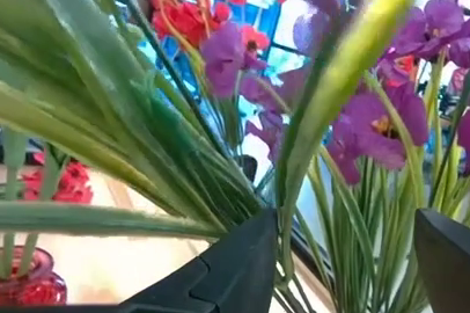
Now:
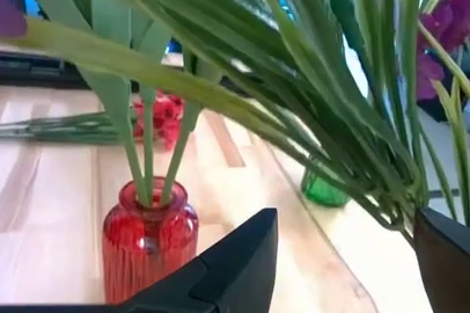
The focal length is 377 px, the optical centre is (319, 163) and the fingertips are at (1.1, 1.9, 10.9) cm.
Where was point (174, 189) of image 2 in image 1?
[37, 256]
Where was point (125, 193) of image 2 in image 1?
out of view
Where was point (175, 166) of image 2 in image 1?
[37, 231]
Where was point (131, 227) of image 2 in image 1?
out of view
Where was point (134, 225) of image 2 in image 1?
out of view
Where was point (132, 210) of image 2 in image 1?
out of view
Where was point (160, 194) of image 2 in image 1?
[19, 263]
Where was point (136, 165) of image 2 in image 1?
out of view
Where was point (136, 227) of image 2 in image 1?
out of view
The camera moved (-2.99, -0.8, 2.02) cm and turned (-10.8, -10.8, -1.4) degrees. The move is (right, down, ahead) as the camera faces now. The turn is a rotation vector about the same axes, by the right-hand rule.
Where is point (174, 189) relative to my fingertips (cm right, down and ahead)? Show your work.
Same point in image 1: (37, 256)
Lens distortion: small, but the parallax is too slight for a reliable depth
Depth by eye ≈ 21.1 cm
Right of the camera = (x − centre x) × depth / focal length = (174 − 319) × 21.1 / 377 = -8.1 cm
Down from the camera = (y − centre y) × depth / focal length = (189 − 163) × 21.1 / 377 = 1.5 cm
From the fingertips = (right, down, depth) − fingertips = (-8.1, 1.5, 21.1) − (1.1, 1.9, 10.9) = (-9.2, -0.4, 10.2) cm
If I closed now, would that point be between the fingertips? no
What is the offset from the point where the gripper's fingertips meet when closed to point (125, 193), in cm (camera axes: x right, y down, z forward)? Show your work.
Same point in image 1: out of view, so can't triangulate
Depth by eye ≈ 20.2 cm
Right of the camera = (x − centre x) × depth / focal length = (125 − 319) × 20.2 / 377 = -10.4 cm
Down from the camera = (y − centre y) × depth / focal length = (193 − 163) × 20.2 / 377 = 1.6 cm
From the fingertips = (right, down, depth) − fingertips = (-10.4, 1.6, 20.2) − (1.1, 1.9, 10.9) = (-11.5, -0.3, 9.3) cm
If I closed now, would that point be between the fingertips? no
